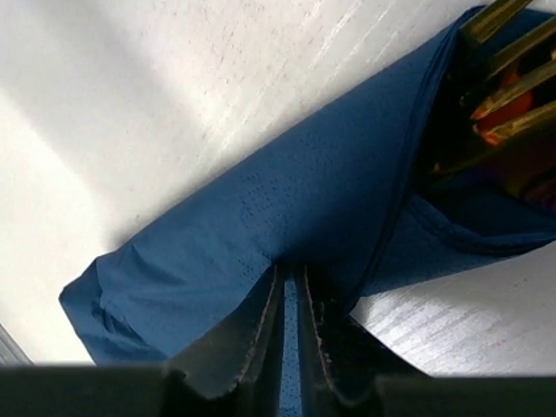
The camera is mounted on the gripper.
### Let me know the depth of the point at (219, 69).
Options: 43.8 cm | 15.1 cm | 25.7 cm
15.1 cm

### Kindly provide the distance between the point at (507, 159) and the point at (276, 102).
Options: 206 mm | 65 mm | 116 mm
65 mm

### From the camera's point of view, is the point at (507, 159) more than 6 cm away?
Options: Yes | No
Yes

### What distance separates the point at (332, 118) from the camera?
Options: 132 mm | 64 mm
132 mm

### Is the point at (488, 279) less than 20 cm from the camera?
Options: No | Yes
Yes

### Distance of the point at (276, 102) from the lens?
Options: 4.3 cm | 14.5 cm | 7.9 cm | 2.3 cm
14.5 cm

